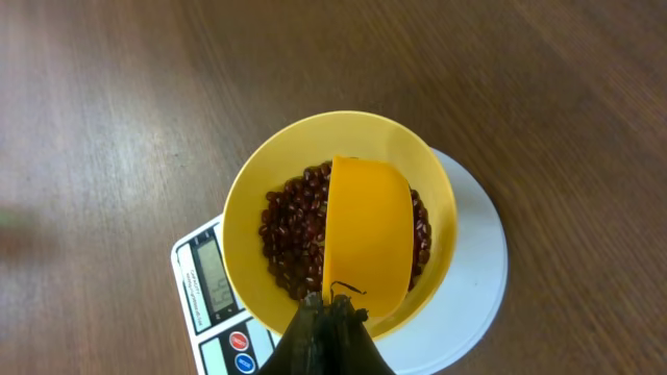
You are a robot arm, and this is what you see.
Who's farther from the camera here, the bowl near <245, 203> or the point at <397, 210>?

bowl near <245, 203>

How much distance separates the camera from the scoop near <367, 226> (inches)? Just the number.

4.3

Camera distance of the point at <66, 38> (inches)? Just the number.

16.4

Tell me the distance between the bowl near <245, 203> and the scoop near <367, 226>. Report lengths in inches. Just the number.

4.1

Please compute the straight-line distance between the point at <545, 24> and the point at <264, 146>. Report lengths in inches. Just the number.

9.7

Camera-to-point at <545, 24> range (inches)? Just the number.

10.5

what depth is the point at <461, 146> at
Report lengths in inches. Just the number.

9.8

